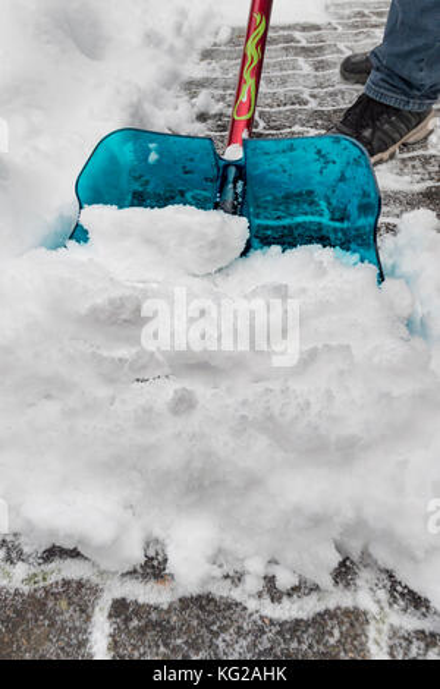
How wide is the shoe @ 383,126 from the gripper's point of view (cm)? Return JSON.
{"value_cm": 10.4}
What is the length of the paving stone @ 231,634 at its widest or tallest, whichever is longer (cm)? Return JSON.
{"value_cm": 23.6}
So which is further, the shoe @ 383,126 or the paving stone @ 231,634? Return JSON.
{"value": "shoe"}
